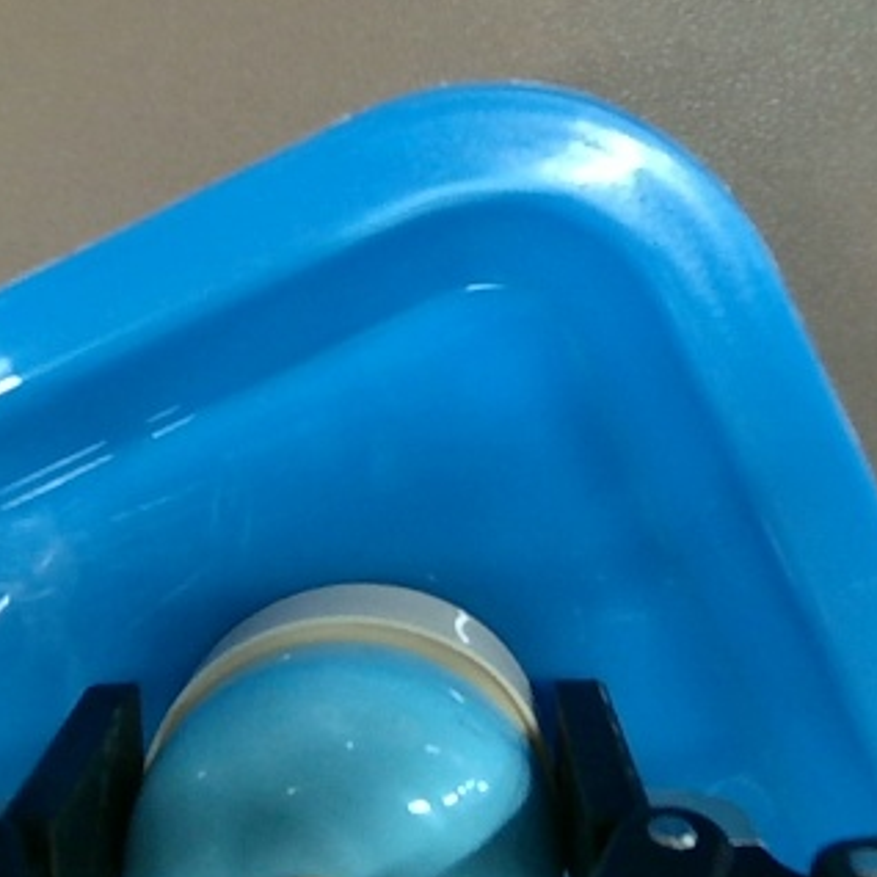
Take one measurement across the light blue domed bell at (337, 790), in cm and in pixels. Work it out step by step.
Physical size ~ 5.1 cm
Opposite edges: (142, 790), (547, 790)
Size in the image = 547 - 142 = 405 px
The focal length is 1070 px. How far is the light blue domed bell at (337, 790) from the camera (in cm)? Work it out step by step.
Distance = focal length * physical size / size in the image = 1070 * 5.1 / 405 = 13.5 cm
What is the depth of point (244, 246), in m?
0.13
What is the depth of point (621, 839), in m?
0.11
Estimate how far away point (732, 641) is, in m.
0.15
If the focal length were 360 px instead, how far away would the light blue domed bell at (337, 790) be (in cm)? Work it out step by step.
Distance = focal length * physical size / size in the image = 360 * 5.1 / 405 = 4.5 cm
